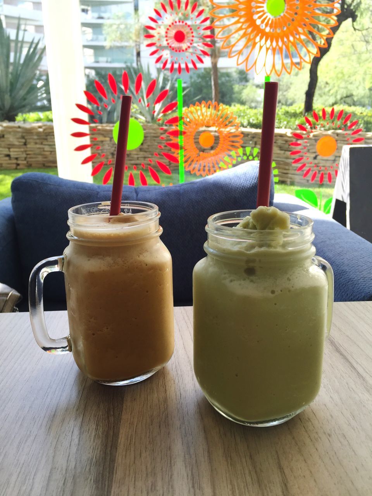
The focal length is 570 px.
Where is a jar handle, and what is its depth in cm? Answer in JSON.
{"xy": [39, 306], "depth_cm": 43.0}
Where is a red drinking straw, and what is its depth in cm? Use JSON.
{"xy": [267, 143], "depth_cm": 37.5}
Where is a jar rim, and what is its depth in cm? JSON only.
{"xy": [248, 235], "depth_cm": 36.3}
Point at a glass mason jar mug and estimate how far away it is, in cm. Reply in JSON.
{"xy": [260, 319], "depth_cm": 35.6}
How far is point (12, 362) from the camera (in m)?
0.467
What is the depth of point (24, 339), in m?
0.508
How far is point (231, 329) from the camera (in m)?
0.364
